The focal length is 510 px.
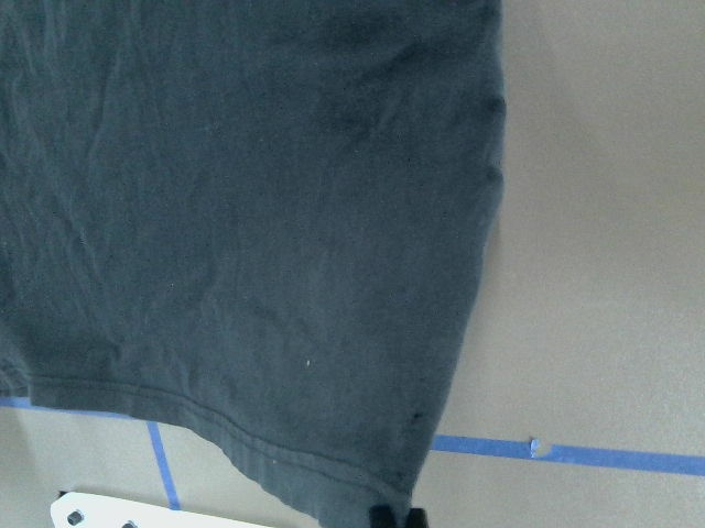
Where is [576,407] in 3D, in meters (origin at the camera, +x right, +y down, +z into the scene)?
(0.108, 0.070, 0.246)

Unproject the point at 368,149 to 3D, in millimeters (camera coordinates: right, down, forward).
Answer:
(7, -56, 249)

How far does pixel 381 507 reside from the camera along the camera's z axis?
16.6 cm

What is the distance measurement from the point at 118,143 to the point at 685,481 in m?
0.348

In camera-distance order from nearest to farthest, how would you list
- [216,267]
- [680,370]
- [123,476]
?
[680,370] → [216,267] → [123,476]

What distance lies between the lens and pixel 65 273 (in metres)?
0.347

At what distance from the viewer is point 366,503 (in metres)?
0.201

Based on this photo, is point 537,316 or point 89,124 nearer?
point 537,316

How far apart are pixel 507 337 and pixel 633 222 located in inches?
3.03

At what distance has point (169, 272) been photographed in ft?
1.016

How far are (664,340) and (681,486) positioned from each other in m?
0.074

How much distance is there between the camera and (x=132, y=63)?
0.935ft

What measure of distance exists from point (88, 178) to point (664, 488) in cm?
36.2

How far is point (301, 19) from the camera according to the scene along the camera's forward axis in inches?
9.48

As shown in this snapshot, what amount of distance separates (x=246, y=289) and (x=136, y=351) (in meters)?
0.102

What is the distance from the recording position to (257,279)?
0.934 ft

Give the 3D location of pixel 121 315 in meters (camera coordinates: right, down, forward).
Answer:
(-0.151, 0.034, 0.332)

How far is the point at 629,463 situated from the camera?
243mm

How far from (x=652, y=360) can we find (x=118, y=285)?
0.304 m

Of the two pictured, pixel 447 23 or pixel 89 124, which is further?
pixel 89 124

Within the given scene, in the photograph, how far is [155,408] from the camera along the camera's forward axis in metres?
0.337

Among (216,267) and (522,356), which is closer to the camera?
(522,356)

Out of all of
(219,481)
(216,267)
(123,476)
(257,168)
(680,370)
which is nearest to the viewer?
(680,370)
